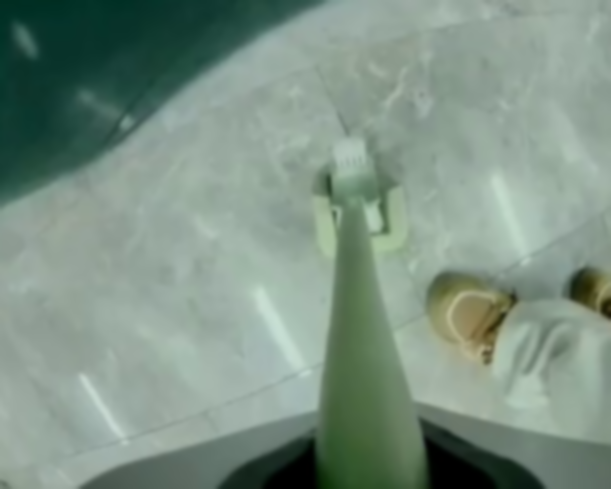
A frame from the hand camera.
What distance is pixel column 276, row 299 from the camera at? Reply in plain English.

Relative to the camera, pixel column 276, row 299 sits at a depth of 394 millimetres.

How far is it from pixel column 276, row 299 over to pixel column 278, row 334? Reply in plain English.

Going straight from pixel column 276, row 299 to pixel column 278, row 334 covers 53 millimetres.

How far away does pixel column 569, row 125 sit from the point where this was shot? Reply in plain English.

In camera coordinates, pixel column 569, row 125 has a depth of 325 millimetres.

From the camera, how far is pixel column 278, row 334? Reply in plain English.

From the lens, pixel column 278, row 334 is about 398 millimetres away.

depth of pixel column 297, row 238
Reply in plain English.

Along the camera's viewing axis, pixel column 297, row 238 is 384 millimetres out.

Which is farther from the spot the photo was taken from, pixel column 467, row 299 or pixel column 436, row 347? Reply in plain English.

Of pixel column 467, row 299 and pixel column 436, row 347, the one sitting further away is pixel column 436, row 347.

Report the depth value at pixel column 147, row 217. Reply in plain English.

Measured from the camera, pixel column 147, row 217 is 407 millimetres away.

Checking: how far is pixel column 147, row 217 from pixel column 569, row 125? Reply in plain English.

The straight-line distance between pixel column 147, row 217 and pixel column 569, row 125 is 701 millimetres.

